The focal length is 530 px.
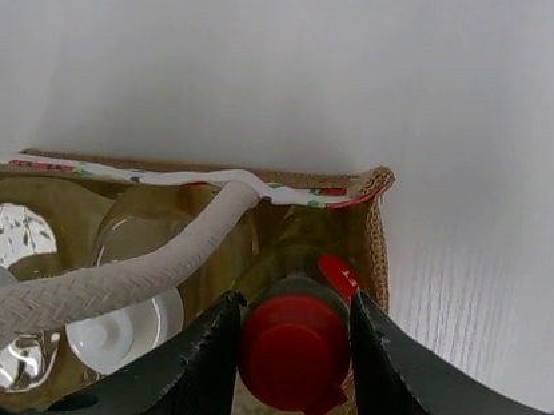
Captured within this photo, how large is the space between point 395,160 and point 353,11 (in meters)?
0.097

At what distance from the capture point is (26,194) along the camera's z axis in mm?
190

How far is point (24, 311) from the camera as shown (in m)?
0.095

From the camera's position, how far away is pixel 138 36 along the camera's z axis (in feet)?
1.112

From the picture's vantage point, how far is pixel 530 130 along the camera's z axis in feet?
1.043

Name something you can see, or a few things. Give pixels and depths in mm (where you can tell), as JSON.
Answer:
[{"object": "white loop handle", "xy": [79, 291], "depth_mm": 101}, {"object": "canvas bag", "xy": [373, 238]}, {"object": "red cap", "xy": [295, 355], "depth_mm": 122}, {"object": "yellow bottle", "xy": [295, 234]}]

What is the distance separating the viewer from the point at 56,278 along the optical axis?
0.334 feet

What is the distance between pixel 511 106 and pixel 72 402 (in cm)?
31.4

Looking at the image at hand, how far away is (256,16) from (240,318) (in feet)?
0.807

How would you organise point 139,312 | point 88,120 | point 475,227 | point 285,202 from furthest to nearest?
point 88,120, point 475,227, point 285,202, point 139,312

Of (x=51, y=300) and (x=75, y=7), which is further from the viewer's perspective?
(x=75, y=7)

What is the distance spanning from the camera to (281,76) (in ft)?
1.086

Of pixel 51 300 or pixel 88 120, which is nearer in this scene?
pixel 51 300

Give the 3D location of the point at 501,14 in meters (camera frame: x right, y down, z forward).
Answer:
(0.140, -0.121, 0.322)

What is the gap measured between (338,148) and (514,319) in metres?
0.153

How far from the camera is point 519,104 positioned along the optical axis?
31.9 cm

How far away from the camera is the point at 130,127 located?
1.107 feet

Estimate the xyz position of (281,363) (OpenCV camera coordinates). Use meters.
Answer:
(0.001, 0.037, 0.122)
